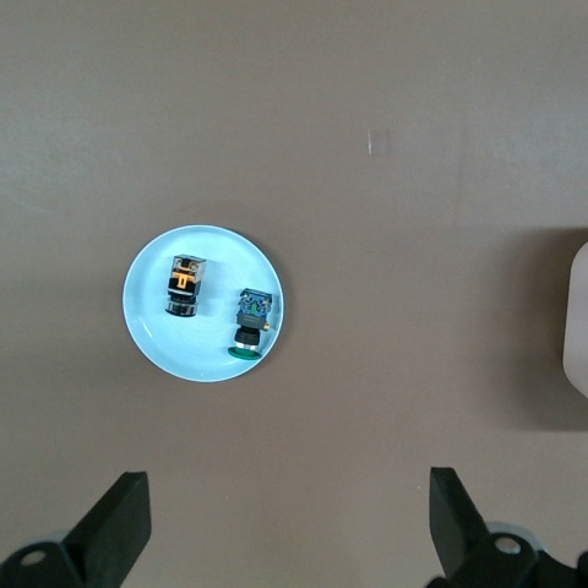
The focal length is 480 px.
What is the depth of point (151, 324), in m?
0.570
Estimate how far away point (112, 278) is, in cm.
56.1
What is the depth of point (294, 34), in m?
0.514
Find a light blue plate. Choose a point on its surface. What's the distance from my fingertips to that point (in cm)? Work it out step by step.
Where the fingertips would meet: at (292, 478), depth ~ 16.4 cm
Light blue plate: at (189, 348), depth ~ 57.6 cm
Ahead = object depth - fingertip depth = 57.6 - 16.4 = 41.2 cm
Right of the fingertips ~ -15.1 cm
Down from the fingertips ~ -0.3 cm
Straight-line distance = sqrt(ahead**2 + right**2 + down**2) = sqrt(41.2**2 + (-15.1)**2 + (-0.3)**2) = 43.9 cm
